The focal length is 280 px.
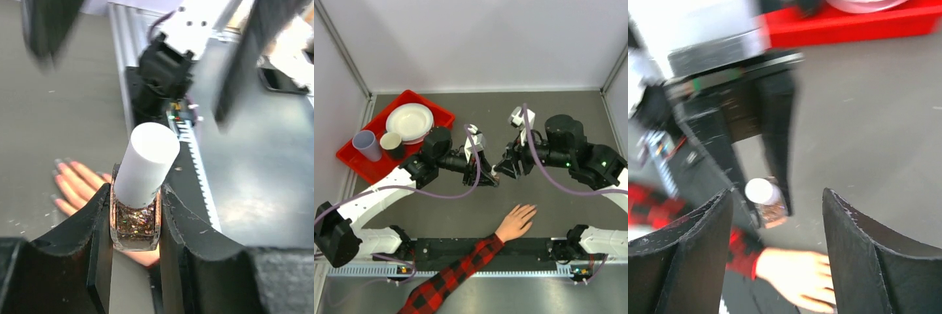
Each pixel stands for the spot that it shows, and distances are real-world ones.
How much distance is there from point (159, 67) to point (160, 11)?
0.394 m

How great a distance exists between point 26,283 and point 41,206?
36.4cm

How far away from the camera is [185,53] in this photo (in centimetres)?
39.7

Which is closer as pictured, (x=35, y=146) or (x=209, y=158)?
(x=35, y=146)

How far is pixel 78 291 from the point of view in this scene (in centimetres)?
6.0

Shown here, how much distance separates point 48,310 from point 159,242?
0.078 meters

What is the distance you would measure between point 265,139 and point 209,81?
0.578 feet

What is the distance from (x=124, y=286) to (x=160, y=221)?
295 millimetres

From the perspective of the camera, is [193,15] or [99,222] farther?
[193,15]

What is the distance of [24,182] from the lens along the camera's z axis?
381 millimetres

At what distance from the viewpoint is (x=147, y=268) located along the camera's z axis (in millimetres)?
383

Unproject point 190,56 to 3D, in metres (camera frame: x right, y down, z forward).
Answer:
(0.046, -0.139, 0.396)

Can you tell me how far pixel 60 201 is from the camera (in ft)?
1.244

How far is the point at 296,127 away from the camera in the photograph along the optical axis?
67.5 cm

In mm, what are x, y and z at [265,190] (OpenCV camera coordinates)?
(200, 62, 540)

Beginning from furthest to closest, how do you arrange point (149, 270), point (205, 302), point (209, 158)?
point (209, 158) > point (149, 270) > point (205, 302)

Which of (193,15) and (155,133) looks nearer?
(155,133)

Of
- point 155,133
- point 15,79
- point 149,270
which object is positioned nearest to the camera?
point 155,133

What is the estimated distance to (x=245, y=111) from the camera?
63.8 cm

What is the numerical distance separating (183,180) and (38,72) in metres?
0.318

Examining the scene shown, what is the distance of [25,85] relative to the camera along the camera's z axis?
46.2cm

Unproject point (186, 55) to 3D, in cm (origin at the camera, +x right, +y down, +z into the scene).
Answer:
(4.1, -14.1, 39.7)

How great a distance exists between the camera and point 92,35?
587mm
